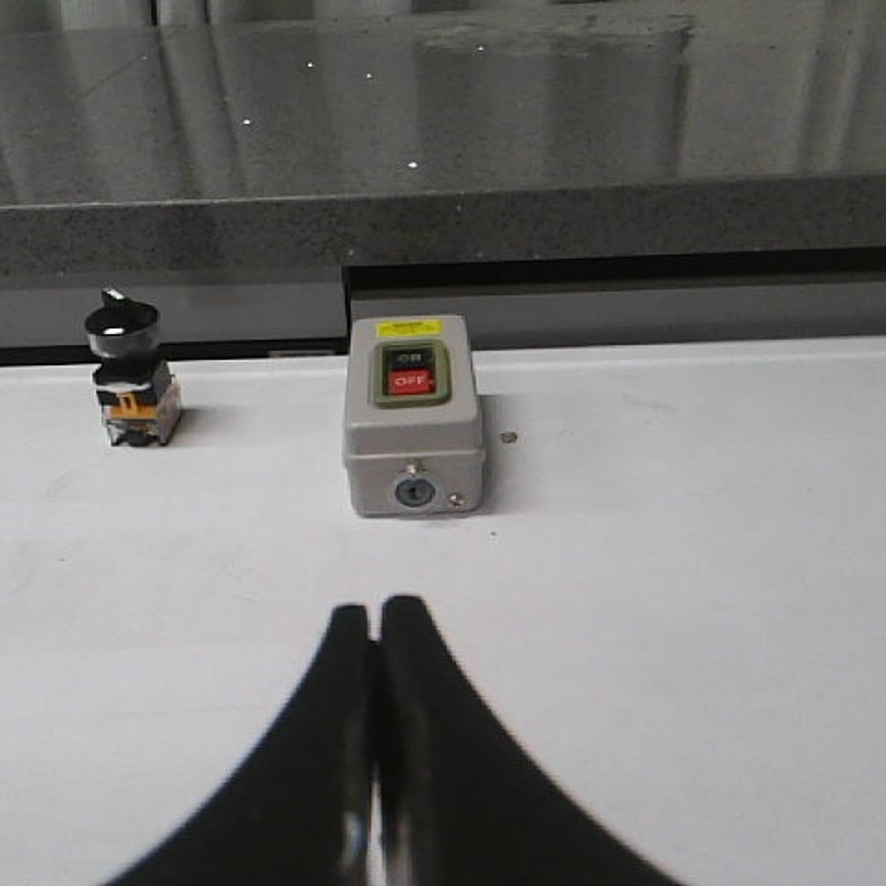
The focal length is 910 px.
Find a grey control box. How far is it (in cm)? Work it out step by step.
Location: (412, 451)
Edges: (346, 418), (481, 413)
Span in pixels = sqrt((481 - 346)**2 + (418 - 413)**2) = 135 px
Physical span ~ 5.5 cm
Distance = focal length * physical span / span in pixels = 910 * 5.5 / 135 = 37.1 cm
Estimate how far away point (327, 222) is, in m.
0.474
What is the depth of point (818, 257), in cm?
48.8
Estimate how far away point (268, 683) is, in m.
0.320
